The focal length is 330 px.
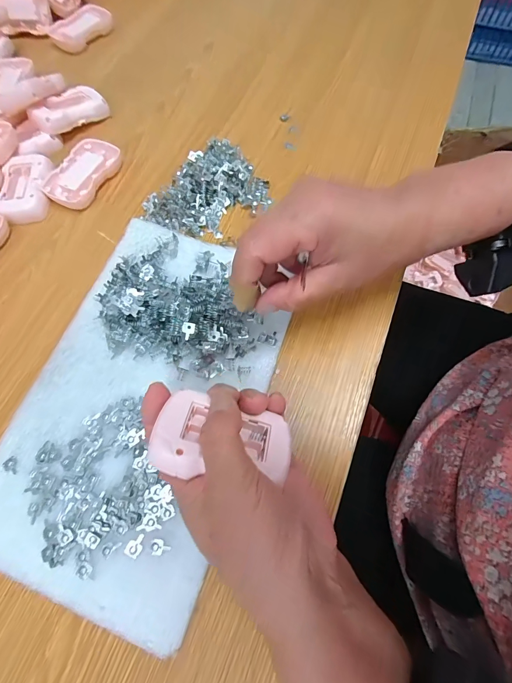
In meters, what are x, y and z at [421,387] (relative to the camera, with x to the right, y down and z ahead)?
(0.284, 0.080, 0.565)

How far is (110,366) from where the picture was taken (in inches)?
11.01

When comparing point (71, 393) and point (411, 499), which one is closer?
point (71, 393)

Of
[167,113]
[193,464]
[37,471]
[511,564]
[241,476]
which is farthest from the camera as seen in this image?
[167,113]

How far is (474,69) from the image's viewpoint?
1625 mm

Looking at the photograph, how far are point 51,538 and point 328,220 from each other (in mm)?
284

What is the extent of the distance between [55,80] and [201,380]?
41.8 centimetres

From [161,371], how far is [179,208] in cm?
17.5

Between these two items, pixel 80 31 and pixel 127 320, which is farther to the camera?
pixel 80 31

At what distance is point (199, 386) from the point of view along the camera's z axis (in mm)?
267

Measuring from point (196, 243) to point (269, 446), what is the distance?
21.3cm

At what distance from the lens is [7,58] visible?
449 millimetres

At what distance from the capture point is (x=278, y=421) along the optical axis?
8.54 inches

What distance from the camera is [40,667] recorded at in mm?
214

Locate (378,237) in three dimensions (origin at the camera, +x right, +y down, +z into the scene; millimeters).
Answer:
(76, -64, 204)

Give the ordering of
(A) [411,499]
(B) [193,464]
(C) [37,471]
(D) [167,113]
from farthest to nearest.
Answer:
(D) [167,113] > (A) [411,499] > (C) [37,471] > (B) [193,464]

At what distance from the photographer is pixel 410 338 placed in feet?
1.85

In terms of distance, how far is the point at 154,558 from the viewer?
22.5 cm

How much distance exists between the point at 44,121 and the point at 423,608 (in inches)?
24.23

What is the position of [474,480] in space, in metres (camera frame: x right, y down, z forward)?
(0.166, 0.105, 0.249)

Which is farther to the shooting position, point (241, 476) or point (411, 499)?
point (411, 499)

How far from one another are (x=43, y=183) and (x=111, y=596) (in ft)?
1.30

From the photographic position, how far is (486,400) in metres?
0.29
